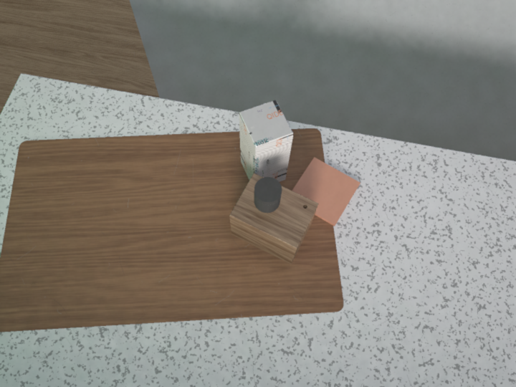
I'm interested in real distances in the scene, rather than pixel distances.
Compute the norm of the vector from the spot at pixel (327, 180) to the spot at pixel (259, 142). 5.4 inches.
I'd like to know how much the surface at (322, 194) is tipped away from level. 0 degrees.
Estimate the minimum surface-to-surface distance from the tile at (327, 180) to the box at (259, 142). 0.6 inches.
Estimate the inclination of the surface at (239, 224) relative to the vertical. 0 degrees.
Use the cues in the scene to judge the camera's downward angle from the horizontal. 67 degrees.
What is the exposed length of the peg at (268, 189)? 1.2 inches.
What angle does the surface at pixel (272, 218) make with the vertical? 90 degrees.
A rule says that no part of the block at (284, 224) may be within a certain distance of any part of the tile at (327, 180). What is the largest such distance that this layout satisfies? 0.5 inches.
